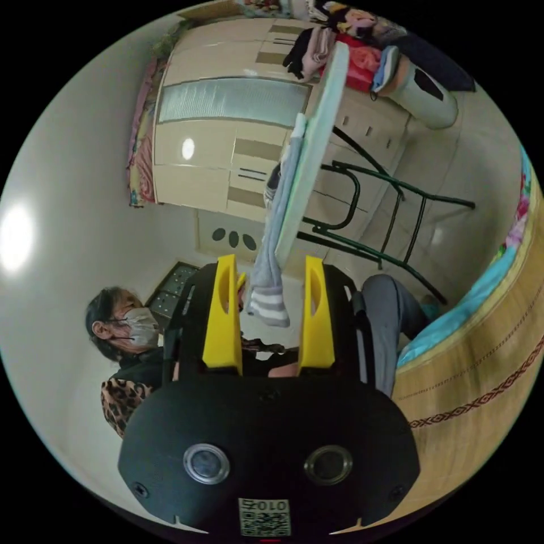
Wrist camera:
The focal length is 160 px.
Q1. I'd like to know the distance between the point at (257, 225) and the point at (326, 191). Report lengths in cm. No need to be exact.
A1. About 145 cm apart.

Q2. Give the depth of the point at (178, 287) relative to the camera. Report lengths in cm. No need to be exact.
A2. I'd say 276 cm.

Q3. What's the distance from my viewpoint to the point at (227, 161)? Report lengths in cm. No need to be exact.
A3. It's about 126 cm away.

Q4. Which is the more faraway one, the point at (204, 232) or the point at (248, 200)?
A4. It's the point at (204, 232).

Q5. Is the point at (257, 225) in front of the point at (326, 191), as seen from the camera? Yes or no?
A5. No.

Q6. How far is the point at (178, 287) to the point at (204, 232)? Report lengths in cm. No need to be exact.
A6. It's about 117 cm.

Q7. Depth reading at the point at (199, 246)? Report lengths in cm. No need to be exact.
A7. Roughly 306 cm.

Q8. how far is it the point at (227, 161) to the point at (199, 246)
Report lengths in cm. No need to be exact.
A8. 215 cm

